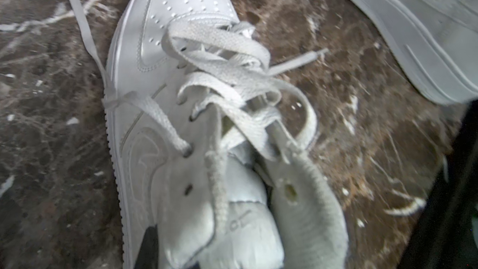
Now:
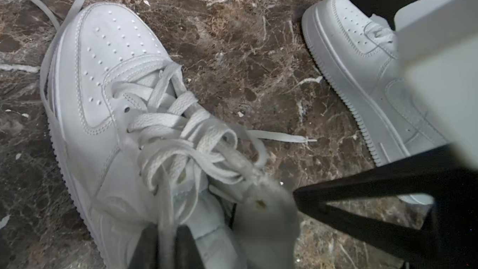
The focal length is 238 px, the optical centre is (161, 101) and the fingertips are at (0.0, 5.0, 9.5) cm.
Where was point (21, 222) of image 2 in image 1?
[27, 181]
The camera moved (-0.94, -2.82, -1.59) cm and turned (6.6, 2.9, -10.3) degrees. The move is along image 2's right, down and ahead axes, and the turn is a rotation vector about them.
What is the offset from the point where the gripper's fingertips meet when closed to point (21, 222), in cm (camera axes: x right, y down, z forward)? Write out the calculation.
Same point in image 1: (27, 181)
Lens distortion: small
Without the rotation = (27, 181) rotated by (-6.6, -2.9, 10.3) degrees = (-11, 187)
Parallax in y = 187 - 222 = -35 px
Pixels from centre = 187 - 101 = 86 px
Depth = (focal length · move down - pixels from centre · move ahead) / parallax = (238 · (-2.82) - 86 · (-1.59)) / (-35) = (-671.16 - (-136.74)) / (-35) = -534.42 / (-35) = 15.3 cm
Right of the camera ≈ -9.0 cm
Down from the camera ≈ 7.3 cm
Offset = (right, down, depth) - fingertips = (-9.0, 7.3, 15.3) - (0.0, 5.0, 9.5) = (-9.0, 2.3, 5.8) cm
Would closing now pinch that exact spot? no
